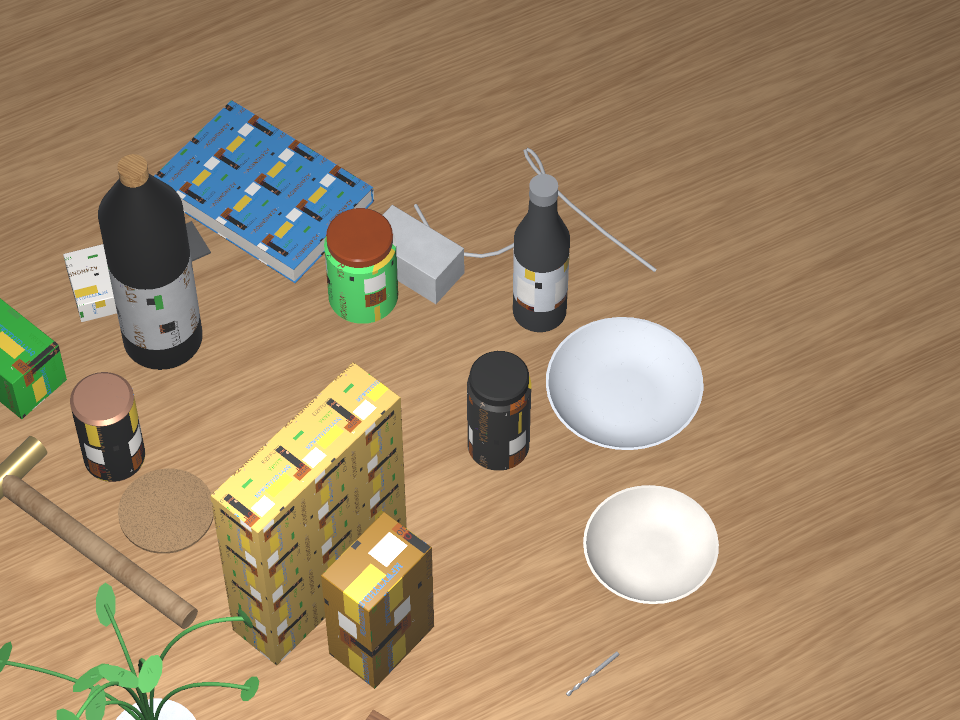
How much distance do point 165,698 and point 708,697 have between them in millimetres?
567

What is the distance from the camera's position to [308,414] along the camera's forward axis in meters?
2.59

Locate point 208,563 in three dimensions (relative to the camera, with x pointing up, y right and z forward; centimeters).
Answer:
(-21.3, -28.4, 281.6)

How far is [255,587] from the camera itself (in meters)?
2.63

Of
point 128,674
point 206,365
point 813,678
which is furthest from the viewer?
point 206,365

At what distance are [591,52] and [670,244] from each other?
0.29 m

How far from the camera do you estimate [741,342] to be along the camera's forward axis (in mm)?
2966

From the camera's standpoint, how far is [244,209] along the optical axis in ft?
9.94

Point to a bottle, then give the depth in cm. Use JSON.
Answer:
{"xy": [541, 260], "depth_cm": 285.7}

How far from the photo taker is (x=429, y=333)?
2.97 m

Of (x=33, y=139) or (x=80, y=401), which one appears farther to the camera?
(x=33, y=139)

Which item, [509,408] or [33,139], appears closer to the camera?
[509,408]

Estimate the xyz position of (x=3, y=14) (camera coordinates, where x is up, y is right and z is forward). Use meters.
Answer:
(0.413, -0.570, 3.221)

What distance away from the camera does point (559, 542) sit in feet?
9.28

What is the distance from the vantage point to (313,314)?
9.797ft

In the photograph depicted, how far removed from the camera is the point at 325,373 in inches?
115.90

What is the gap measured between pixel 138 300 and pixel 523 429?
1.402 feet

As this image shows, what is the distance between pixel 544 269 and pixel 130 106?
585 mm
